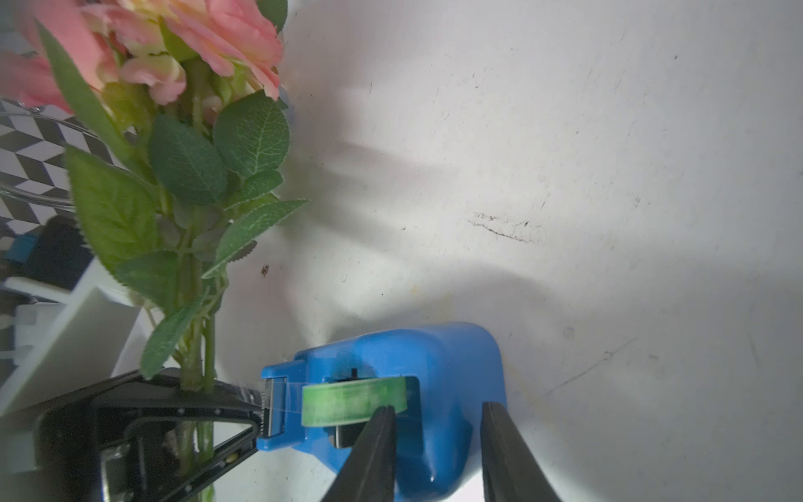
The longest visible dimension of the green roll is thirty-six millimetres.
